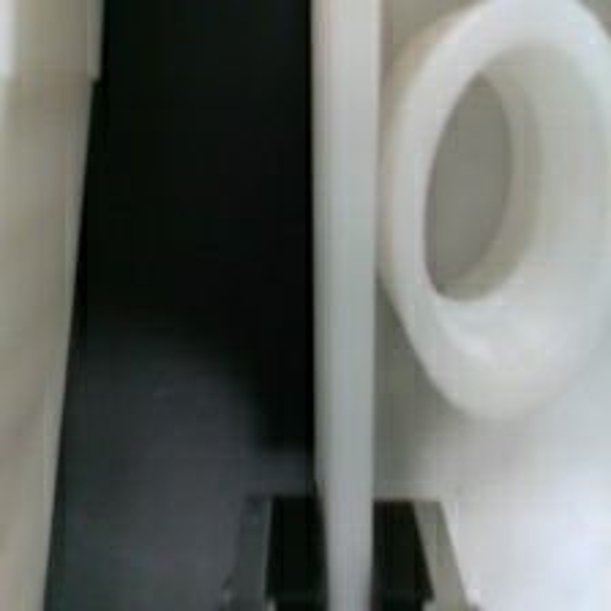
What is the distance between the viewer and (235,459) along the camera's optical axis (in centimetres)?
9.5

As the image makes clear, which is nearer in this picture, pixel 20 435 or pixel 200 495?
pixel 20 435

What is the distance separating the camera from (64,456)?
0.09m

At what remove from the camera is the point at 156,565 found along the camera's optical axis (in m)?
0.10

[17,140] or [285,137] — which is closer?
[17,140]

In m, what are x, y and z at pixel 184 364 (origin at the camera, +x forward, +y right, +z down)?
(0.091, -0.027, 0.008)

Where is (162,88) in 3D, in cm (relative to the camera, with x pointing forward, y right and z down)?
(8.3, -2.8, -2.3)

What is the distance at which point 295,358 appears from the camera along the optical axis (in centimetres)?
9.3

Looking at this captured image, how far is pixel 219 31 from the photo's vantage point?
8.2cm

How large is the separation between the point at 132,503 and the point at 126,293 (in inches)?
1.05

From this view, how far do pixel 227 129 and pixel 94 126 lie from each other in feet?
0.08

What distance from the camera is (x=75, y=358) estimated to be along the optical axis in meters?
0.09

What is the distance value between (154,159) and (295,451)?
46 millimetres

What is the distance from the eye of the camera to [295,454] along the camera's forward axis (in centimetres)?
9.7

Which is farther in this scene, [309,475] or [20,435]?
[309,475]

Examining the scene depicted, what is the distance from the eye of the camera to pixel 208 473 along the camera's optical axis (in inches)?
3.75

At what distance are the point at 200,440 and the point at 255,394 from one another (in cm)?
1.3

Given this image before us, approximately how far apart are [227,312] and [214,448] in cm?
1.8

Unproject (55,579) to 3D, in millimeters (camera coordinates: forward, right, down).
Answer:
(95, -56, 35)

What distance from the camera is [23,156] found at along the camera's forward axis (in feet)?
0.21
